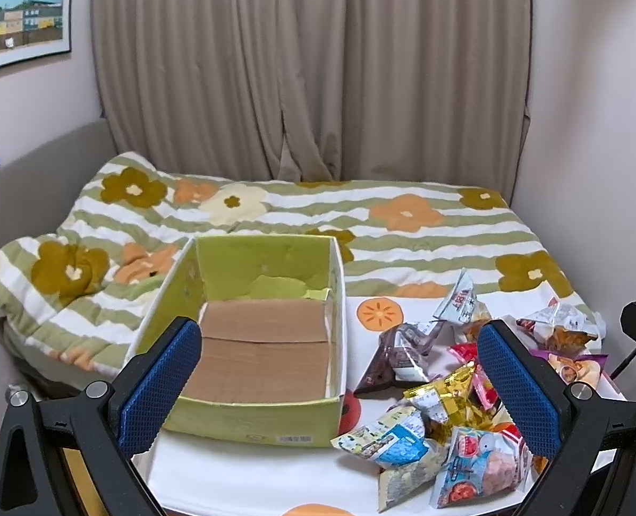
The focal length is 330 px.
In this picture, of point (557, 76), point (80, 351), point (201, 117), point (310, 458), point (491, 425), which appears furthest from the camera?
point (201, 117)

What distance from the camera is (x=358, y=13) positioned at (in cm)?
105.1

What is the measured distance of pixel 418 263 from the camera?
0.938m

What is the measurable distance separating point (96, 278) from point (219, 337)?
0.629 metres

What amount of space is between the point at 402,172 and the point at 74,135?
146.9cm

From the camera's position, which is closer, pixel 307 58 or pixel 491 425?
pixel 491 425

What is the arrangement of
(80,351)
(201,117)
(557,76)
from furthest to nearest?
1. (201,117)
2. (557,76)
3. (80,351)

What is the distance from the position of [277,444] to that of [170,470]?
0.145 m

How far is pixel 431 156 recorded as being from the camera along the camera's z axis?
4.500 feet

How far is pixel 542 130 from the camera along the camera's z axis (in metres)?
1.079

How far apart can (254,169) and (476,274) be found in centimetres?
101.4

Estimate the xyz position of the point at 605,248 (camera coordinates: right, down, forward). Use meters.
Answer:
(0.908, -0.005, 0.743)

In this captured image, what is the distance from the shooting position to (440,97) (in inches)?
48.01

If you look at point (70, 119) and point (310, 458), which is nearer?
point (310, 458)

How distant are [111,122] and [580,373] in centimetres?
172.1

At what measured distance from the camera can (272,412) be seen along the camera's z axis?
29.8 centimetres

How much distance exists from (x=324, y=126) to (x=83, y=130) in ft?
3.503

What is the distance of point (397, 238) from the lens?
105.9 centimetres

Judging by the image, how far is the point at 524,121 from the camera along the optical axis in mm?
1202

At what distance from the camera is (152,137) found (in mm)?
1261

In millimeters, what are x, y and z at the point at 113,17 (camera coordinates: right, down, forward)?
(-917, -996, 918)

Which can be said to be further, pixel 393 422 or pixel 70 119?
pixel 70 119

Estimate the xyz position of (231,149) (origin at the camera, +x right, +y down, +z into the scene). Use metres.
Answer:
(-0.384, -0.467, 1.354)
